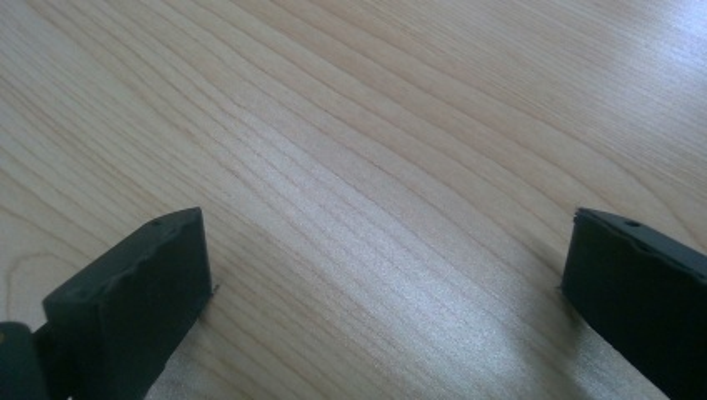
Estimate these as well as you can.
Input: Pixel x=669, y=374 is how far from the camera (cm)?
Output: 6cm
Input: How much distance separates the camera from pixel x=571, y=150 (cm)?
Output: 12cm
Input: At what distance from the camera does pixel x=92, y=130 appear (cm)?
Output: 12cm
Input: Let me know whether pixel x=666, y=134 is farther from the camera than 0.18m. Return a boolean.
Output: False
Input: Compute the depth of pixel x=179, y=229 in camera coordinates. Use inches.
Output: 3in
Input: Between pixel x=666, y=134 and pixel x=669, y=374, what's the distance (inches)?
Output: 4in
